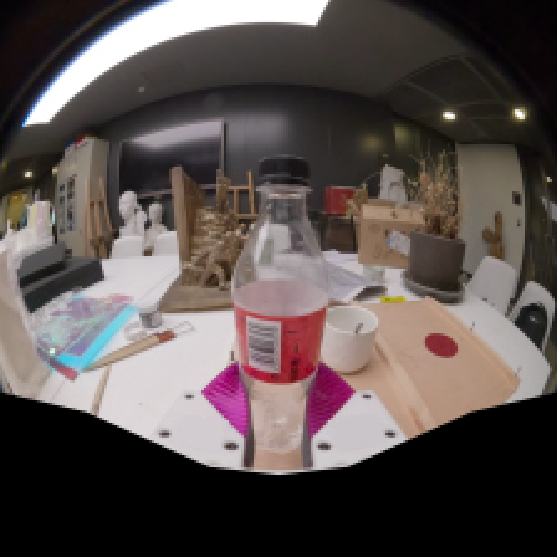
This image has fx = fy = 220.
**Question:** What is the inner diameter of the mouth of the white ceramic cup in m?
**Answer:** 0.083 metres

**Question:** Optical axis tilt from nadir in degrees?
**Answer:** 70°

